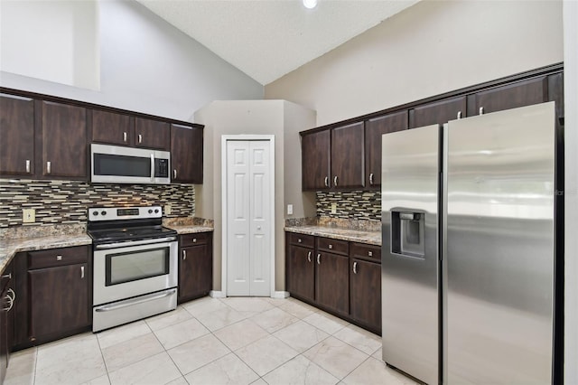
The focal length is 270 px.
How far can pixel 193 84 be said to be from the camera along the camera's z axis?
13.4 ft

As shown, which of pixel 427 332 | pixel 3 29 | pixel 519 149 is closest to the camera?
pixel 519 149

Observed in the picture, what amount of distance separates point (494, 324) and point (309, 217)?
99.6 inches

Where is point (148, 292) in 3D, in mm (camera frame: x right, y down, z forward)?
(-1563, 1111, 2988)

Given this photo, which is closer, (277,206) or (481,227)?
(481,227)

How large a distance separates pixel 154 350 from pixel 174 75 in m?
3.49

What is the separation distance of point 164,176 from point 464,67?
11.6 feet

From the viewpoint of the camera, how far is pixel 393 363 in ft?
6.92

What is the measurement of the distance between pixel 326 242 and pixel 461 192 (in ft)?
5.41

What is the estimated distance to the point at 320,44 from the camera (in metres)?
3.77

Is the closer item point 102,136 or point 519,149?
point 519,149

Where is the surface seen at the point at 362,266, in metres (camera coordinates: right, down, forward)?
(0.75, 0.75, 2.72)

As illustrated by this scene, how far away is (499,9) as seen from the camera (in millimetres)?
2375

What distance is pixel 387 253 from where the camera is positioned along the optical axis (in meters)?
2.16

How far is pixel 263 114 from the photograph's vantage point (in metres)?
3.67

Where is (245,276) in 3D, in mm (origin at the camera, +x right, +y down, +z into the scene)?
(-592, 1128, 3627)

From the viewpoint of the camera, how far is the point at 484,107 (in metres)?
2.19

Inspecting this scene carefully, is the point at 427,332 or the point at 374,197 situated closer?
the point at 427,332

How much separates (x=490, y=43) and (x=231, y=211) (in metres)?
3.27

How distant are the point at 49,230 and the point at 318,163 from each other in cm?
316

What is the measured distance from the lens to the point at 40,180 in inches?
106

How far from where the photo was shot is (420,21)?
292cm

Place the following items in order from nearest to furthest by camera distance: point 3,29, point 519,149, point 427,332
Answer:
1. point 519,149
2. point 427,332
3. point 3,29
